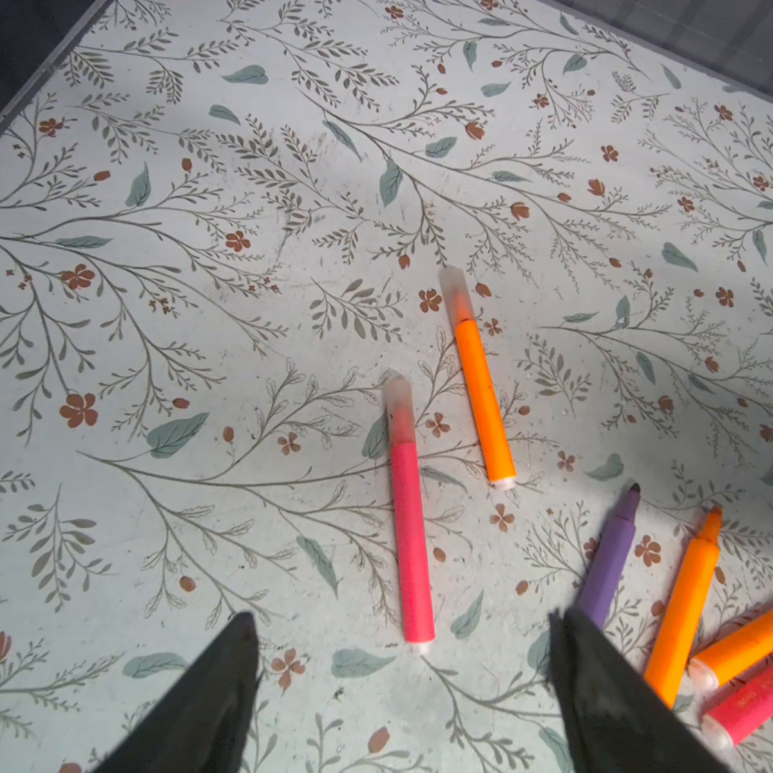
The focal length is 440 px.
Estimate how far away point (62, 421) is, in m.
0.227
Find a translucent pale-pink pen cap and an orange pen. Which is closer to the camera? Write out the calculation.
Translucent pale-pink pen cap: at (455, 291), depth ≈ 28.7 cm
Orange pen: at (502, 473), depth ≈ 24.7 cm
Compare the depths: 24.7 < 28.7
Closer: orange pen
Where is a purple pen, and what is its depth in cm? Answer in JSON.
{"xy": [596, 597], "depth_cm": 23.7}
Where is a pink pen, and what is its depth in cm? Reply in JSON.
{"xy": [403, 452], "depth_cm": 24.3}
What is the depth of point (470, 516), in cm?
25.0
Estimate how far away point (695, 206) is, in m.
0.361
